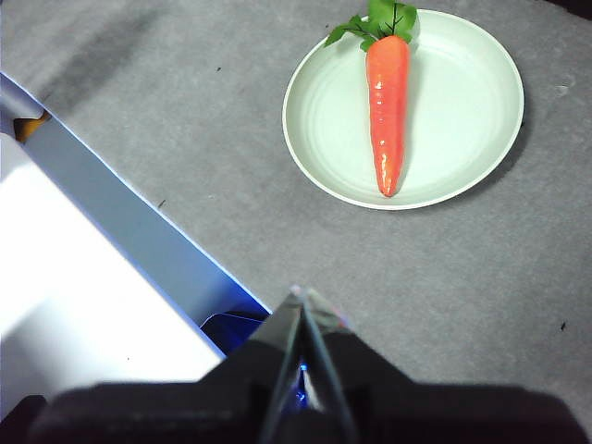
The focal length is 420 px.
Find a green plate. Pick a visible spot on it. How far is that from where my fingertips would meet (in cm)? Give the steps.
Where the fingertips would meet: pixel (303, 301), depth ≈ 13.4 cm
Green plate: pixel (462, 111), depth ≈ 36.4 cm
Ahead = object depth - fingertip depth = 36.4 - 13.4 = 23.0 cm
Right of the fingertips ≈ 13.9 cm
Down from the fingertips ≈ -12.1 cm
Distance = √(ahead² + right² + down²) = √(23.0² + 13.9² + (-12.1)²) = 29.5 cm
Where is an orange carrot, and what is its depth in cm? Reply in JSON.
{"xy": [388, 102], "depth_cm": 35.0}
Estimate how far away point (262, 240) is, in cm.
36.8
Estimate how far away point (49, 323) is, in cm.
38.6
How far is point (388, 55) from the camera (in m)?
0.36
